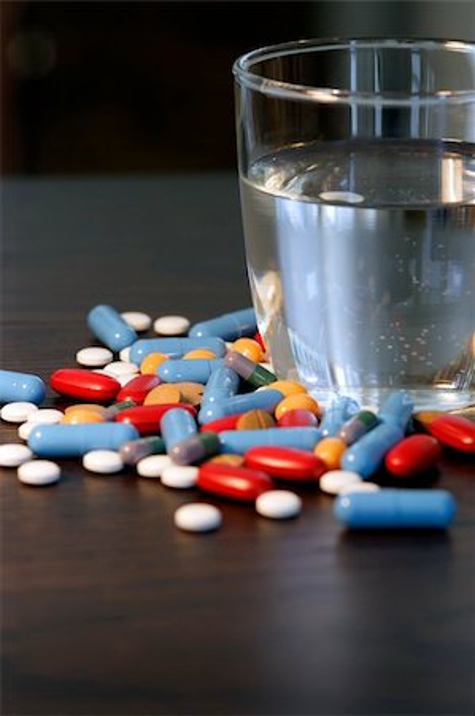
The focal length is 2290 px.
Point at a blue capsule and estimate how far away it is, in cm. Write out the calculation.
Position in the image: (396, 509)
Endpoints: (334, 509), (455, 508)
Size in the image = √((455 - 334)² + (509 - 508)²) = 121 px
Physical size ≈ 2.1 cm
Depth = focal length × physical size / size in the image = 2290 × 2.1 / 121 = 39.7 cm
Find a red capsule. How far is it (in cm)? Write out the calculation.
Position in the image: (286, 463)
Endpoints: (245, 455), (326, 470)
Size in the image = √((326 - 245)² + (470 - 455)²) = 82 px
Physical size ≈ 1.5 cm
Depth = focal length × physical size / size in the image = 2290 × 1.5 / 82 = 41.9 cm
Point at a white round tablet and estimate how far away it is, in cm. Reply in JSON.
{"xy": [197, 517], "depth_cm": 40.7}
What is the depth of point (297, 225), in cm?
45.8
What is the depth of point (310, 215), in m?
0.454
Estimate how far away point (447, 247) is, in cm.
45.2
